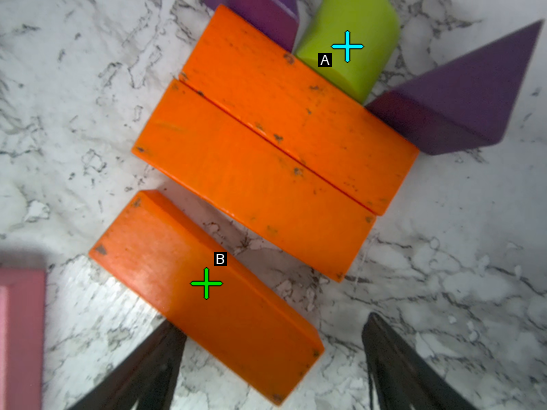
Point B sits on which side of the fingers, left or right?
left
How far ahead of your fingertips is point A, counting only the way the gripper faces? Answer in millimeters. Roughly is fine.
33 mm
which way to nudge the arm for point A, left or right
right
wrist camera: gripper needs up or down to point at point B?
up
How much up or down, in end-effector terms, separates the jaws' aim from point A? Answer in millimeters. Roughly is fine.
up: 97 mm
